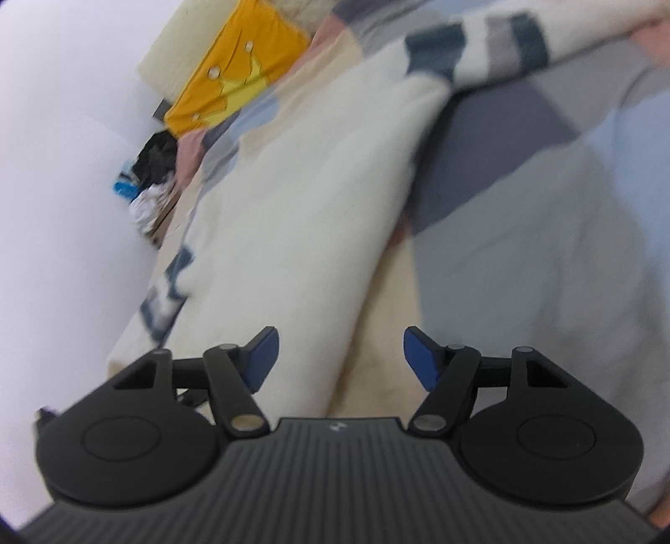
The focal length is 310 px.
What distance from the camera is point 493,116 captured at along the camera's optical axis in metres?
0.234

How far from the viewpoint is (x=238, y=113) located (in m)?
0.860

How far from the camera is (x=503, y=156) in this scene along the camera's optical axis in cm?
20.6

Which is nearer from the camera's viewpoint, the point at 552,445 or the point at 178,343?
the point at 552,445

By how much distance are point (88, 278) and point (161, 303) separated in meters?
0.913

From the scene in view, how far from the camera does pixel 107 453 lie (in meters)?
0.039

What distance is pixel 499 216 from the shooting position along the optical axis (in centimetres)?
18.6

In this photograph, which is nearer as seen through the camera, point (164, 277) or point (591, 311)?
point (591, 311)

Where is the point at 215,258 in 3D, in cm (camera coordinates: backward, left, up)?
(-44.7, 18.5, 0.3)

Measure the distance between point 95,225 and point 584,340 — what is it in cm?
166.7

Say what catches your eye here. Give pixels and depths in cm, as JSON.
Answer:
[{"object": "patchwork quilt", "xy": [544, 217], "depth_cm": 16.2}, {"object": "yellow crown cushion", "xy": [234, 75], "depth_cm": 88.4}]

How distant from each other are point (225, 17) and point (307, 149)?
3.019 feet

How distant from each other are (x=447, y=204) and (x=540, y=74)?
0.182 m

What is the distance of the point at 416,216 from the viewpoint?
236mm

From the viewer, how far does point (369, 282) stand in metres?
0.233

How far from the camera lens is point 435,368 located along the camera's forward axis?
0.312 ft

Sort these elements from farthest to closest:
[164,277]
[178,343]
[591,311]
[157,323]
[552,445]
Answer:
[164,277], [157,323], [178,343], [591,311], [552,445]

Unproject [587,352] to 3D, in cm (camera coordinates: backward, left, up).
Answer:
(-11.4, -12.5, -4.6)
